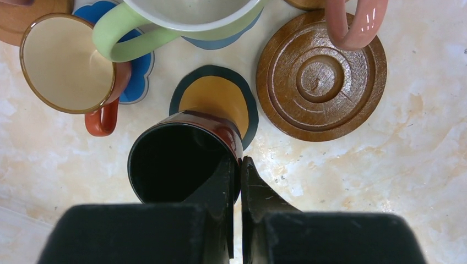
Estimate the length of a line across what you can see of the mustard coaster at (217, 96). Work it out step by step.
Real span ~ 7.9 cm
Opposite edges: (179, 82), (258, 118)
Apparent span = sqrt((258 - 179)**2 + (118 - 82)**2) = 87 px
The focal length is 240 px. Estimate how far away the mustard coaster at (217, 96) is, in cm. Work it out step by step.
Depth = focal length * real span / apparent span = 240 * 7.9 / 87 = 21.8 cm
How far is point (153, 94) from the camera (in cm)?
21.8
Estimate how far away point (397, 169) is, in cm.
23.2
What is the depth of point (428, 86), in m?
0.211
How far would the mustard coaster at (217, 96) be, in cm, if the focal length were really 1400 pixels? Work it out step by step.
Depth = focal length * real span / apparent span = 1400 * 7.9 / 87 = 127.1 cm
